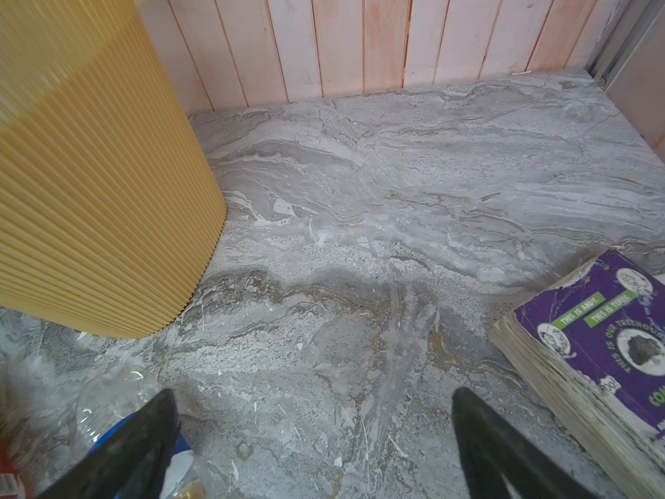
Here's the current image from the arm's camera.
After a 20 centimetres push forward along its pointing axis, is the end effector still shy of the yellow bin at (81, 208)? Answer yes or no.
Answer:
no
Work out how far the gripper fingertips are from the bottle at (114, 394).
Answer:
25.4 centimetres
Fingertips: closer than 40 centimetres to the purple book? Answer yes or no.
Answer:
yes
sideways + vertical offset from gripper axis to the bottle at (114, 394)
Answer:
17.9 centimetres left / 14.2 centimetres down
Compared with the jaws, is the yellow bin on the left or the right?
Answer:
left
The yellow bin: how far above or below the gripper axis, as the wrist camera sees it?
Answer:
2.6 centimetres up
